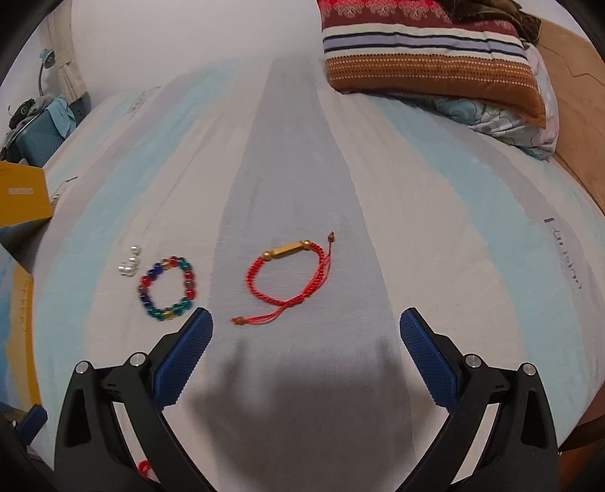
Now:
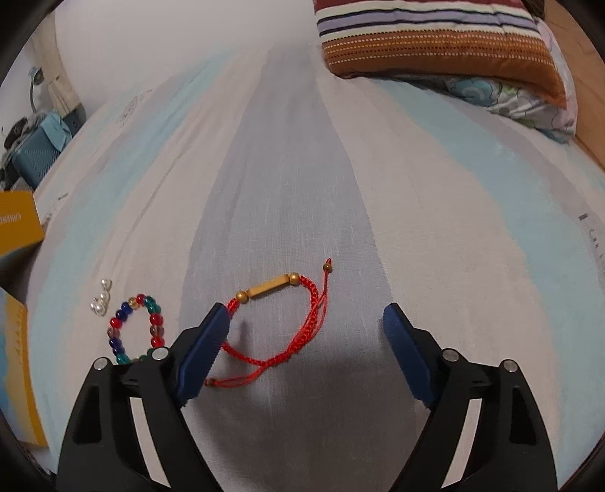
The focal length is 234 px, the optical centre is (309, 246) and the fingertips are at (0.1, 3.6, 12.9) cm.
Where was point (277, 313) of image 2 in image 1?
[294, 267]
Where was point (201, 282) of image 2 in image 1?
[231, 247]
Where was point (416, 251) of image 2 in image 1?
[397, 233]
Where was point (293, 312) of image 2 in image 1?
[306, 267]
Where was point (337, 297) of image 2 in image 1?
[338, 259]
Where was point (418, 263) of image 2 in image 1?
[399, 242]
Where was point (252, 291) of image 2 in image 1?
[275, 251]
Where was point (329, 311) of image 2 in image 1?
[332, 268]
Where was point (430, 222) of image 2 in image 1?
[409, 215]
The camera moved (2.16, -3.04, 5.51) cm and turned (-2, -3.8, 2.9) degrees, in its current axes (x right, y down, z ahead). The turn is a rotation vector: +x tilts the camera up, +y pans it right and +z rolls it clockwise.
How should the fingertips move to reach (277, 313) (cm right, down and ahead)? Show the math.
Match in image 1: (294, 267)
Lens distortion: small
Corrected for the turn = (294, 267) rotated by (2, 3.8, -2.9) degrees = (310, 259)
Parallax in y = 259 - 313 = -54 px
Pixels from centre = 259 - 246 = 13 px
Depth = (focal length · move down - pixels from centre · move ahead) / parallax = (234 · (-3.04) - 13 · 5.51) / (-54) = (-711.36 - 71.63) / (-54) = -782.99 / (-54) = 14.5 cm
Right of the camera = (x - centre x) · depth / focal length = (277 - 309) · 14.5 / 234 = -2.0 cm
Down from the camera = (y - centre y) · depth / focal length = (313 - 246) · 14.5 / 234 = 4.2 cm
From the fingertips = (right, down, depth) - fingertips = (-2.0, 4.2, 14.5) - (0.1, 3.6, 12.9) = (-2.1, 0.6, 1.6) cm
If I closed now, would that point be between the fingertips? maybe
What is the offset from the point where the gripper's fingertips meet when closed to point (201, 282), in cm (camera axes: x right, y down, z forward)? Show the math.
Match in image 1: (231, 247)
Lens distortion: too large to triangulate
Depth ≈ 15.9 cm
Right of the camera ≈ -8.0 cm
Down from the camera ≈ 2.6 cm
From the fingertips = (right, down, depth) - fingertips = (-8.0, 2.6, 15.9) - (0.1, 3.6, 12.9) = (-8.1, -1.0, 3.0) cm
If I closed now, would that point be between the fingertips? no
